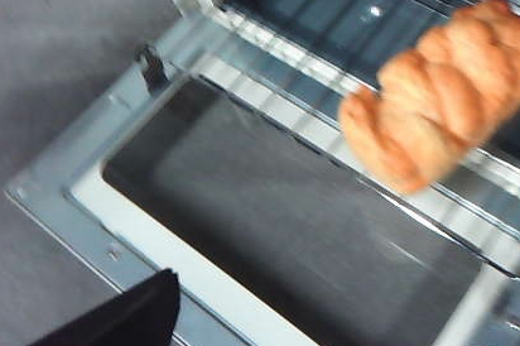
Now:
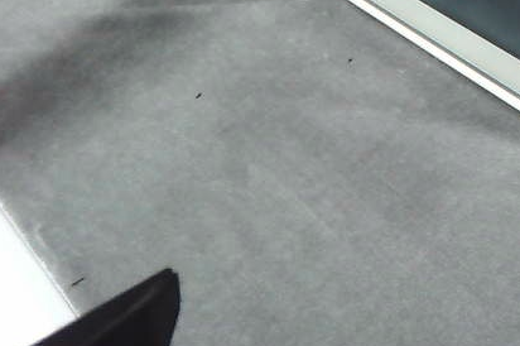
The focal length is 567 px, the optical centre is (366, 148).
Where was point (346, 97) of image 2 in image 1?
[251, 169]
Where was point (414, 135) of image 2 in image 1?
[334, 209]
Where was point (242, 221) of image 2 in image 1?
out of view
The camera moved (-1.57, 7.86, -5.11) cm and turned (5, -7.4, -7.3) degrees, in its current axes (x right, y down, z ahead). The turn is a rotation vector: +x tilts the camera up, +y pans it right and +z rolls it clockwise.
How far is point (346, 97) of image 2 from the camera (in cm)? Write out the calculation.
Match in image 1: (251, 169)
Lens distortion: small
With the camera's turn undone = (251, 169) rotated by (-5, 7.4, 7.3) degrees = (320, 208)
Disparity in y = 208 - 97 = 111 px
Pixels from centre = 208 - 148 = 60 px
Depth = (focal length · move down - pixels from centre · move ahead) / disparity = (567 · 7.86 - 60 · (-5.11)) / 111 = (4456.62 - (-306.6)) / 111 = 4763.22 / 111 = 42.9 cm
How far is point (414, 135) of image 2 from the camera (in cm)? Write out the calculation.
Match in image 1: (334, 209)
Lens distortion: small
With the camera's turn undone = (334, 209) rotated by (-5, 7.4, 7.3) degrees = (396, 260)
Disparity in y = 260 - 135 = 125 px
Pixels from centre = 260 - 148 = 112 px
Depth = (focal length · move down - pixels from centre · move ahead) / disparity = (567 · 7.86 - 112 · (-5.11)) / 125 = (4456.62 - (-572.32)) / 125 = 5028.94 / 125 = 40.2 cm
